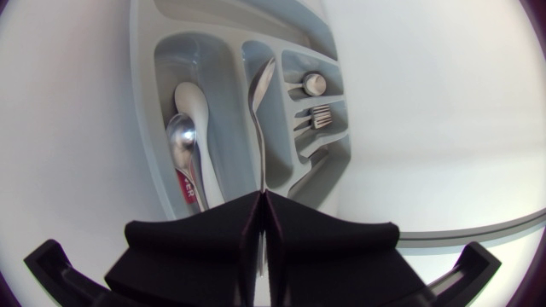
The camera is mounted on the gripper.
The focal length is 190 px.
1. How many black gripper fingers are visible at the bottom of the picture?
Two fingers
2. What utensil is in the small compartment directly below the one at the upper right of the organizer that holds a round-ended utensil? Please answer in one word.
Fork
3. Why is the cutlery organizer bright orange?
The cutlery organizer is not orange; it is grey.
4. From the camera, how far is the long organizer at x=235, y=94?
131 mm
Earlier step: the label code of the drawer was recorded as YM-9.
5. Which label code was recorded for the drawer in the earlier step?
Code YM-9
